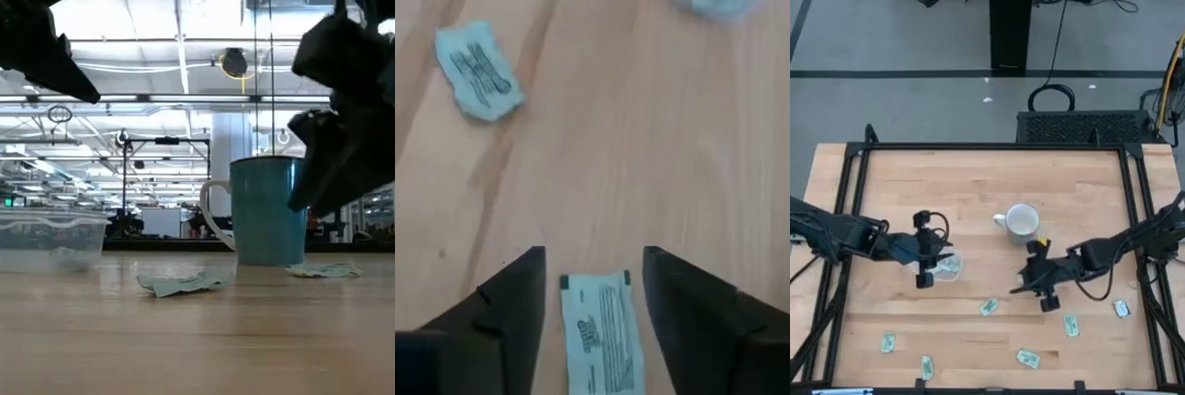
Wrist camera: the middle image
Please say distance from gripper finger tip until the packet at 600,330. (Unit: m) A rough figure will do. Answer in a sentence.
The Euclidean distance from the gripper fingertips to the packet at 600,330 is 0.06m.
